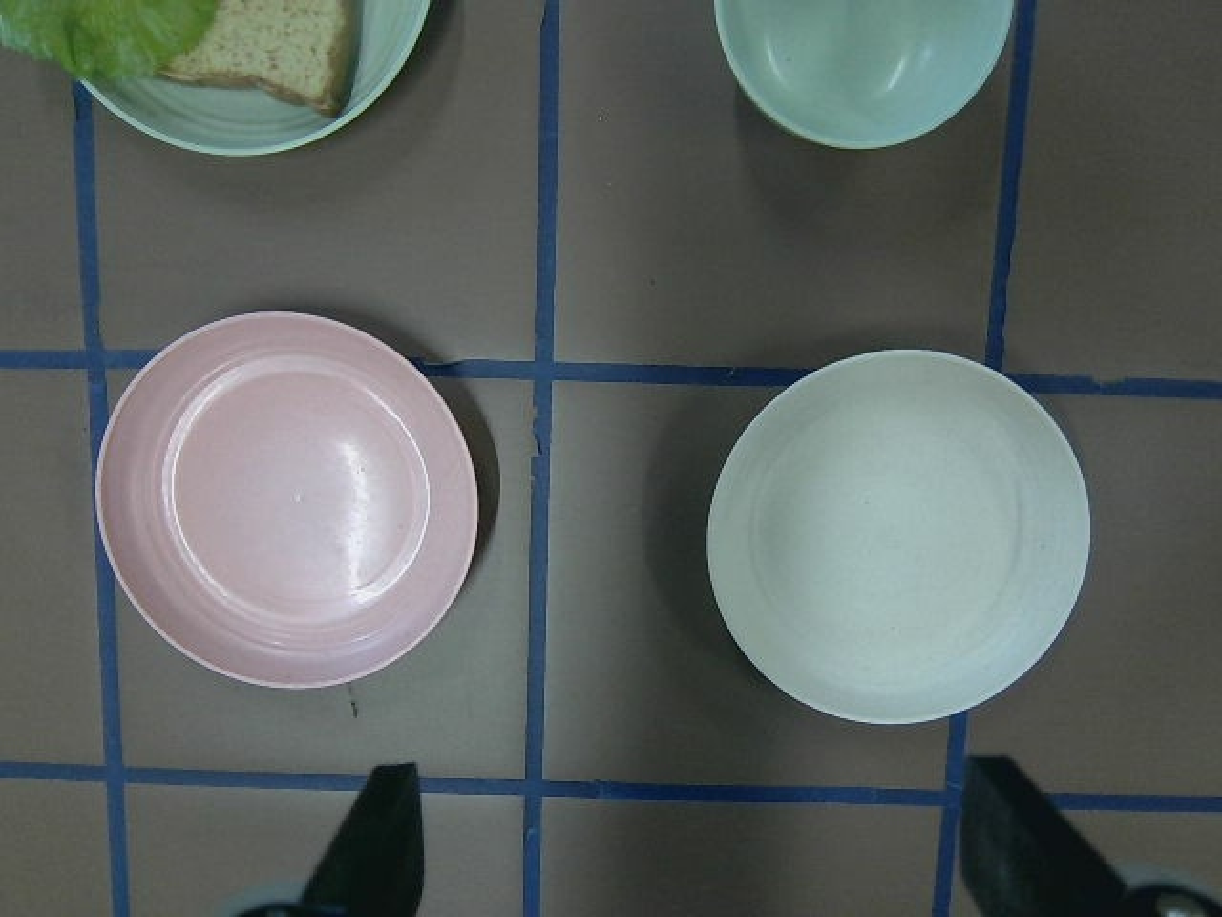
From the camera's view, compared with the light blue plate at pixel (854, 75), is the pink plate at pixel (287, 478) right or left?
Left
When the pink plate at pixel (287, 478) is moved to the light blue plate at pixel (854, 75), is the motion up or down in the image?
Up
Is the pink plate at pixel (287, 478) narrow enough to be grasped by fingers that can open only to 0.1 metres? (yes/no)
No
